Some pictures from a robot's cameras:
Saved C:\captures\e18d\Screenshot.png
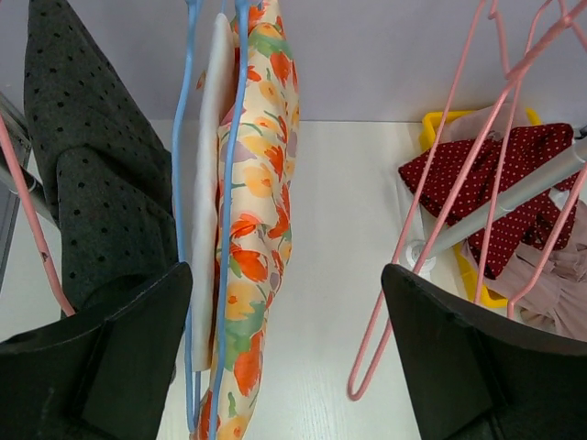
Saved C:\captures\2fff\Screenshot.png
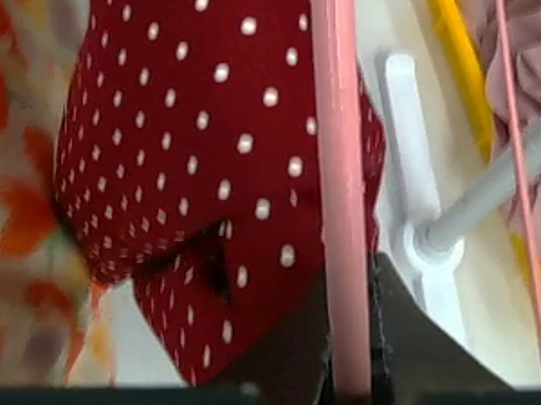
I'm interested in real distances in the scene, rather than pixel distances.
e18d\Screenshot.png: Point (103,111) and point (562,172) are 41.2 cm apart.
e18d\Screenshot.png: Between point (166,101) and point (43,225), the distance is 28.9 cm.
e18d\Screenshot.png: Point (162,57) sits 53.6 cm from the camera.
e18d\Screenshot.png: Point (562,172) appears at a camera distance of 31.2 cm.
